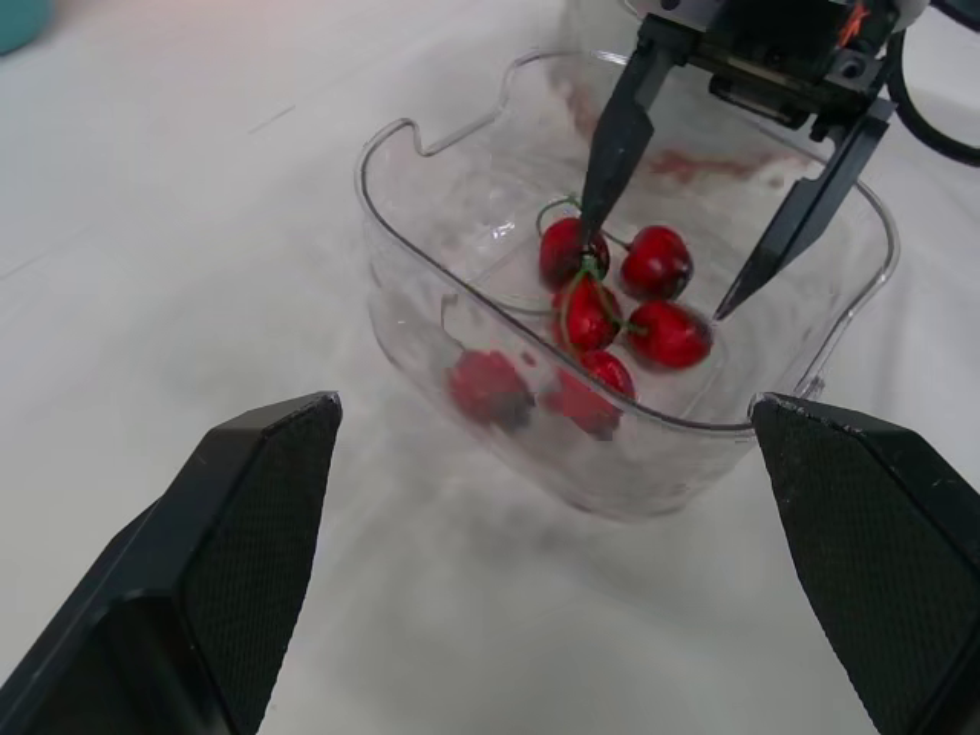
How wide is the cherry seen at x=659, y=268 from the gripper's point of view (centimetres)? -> ~2.8 cm
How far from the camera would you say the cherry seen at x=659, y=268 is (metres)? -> ~0.253 m
